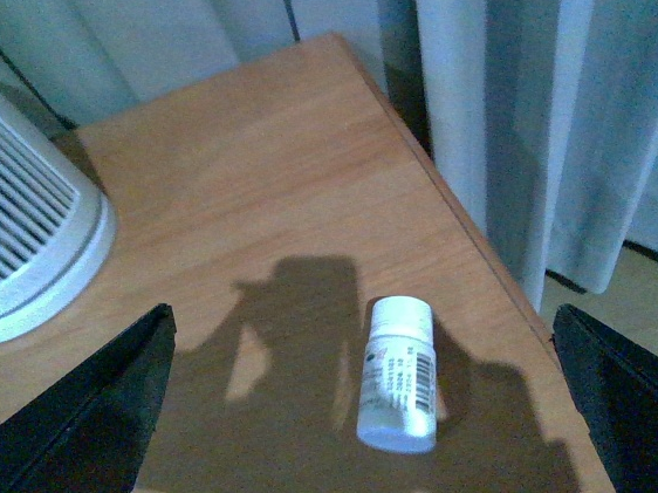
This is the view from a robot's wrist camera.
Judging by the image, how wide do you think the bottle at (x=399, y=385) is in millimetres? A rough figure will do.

29

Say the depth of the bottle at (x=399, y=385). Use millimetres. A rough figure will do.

176

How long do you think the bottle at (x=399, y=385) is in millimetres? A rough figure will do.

62

